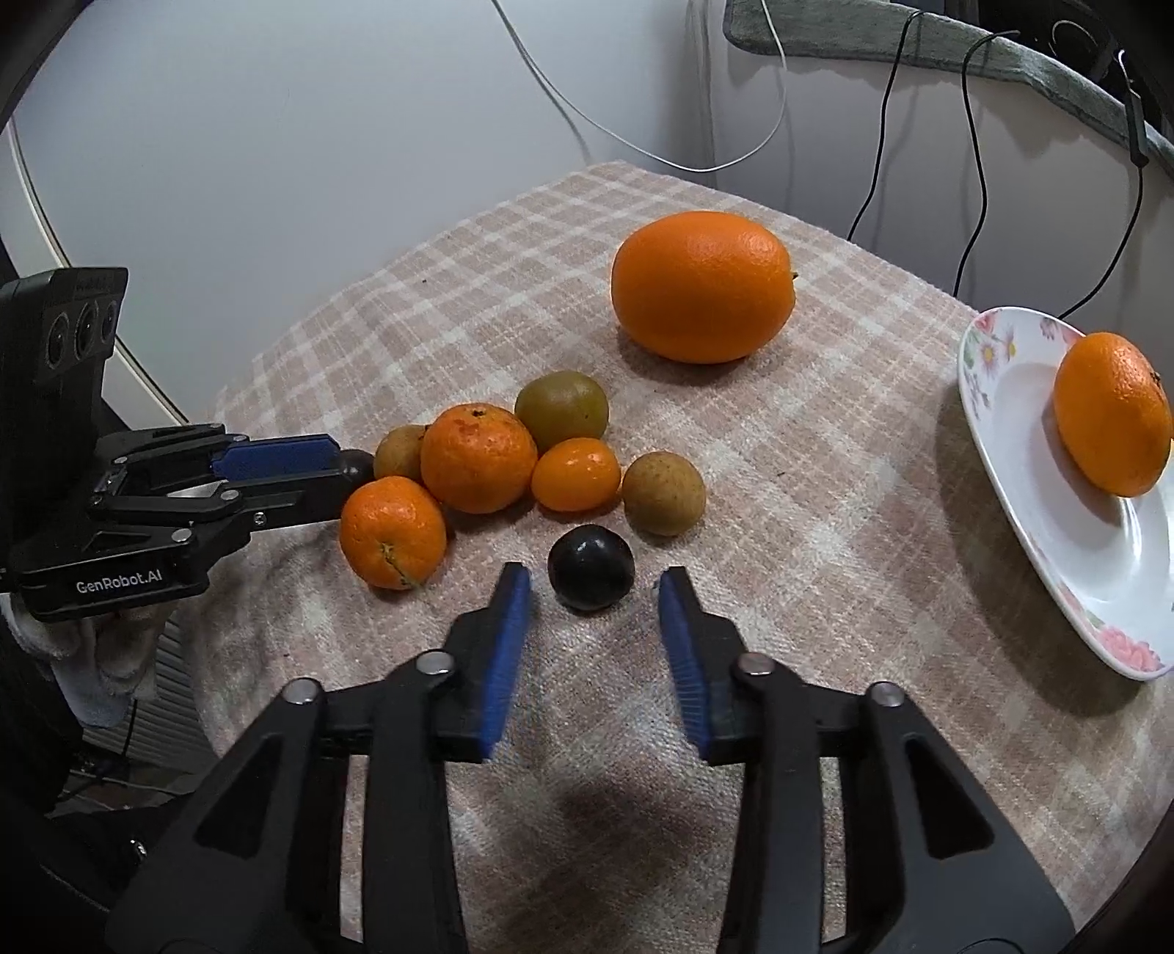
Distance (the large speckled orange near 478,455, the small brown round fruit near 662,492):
55 mm.
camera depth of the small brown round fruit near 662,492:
131 mm.
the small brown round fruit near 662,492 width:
26 mm.
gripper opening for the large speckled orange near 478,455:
37 mm.
